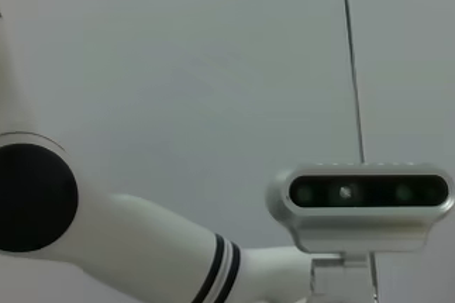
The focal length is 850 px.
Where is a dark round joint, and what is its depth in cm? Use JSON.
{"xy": [20, 192], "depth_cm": 47.5}
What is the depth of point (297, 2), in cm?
85.2
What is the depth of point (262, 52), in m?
0.848
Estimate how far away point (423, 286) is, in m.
0.832
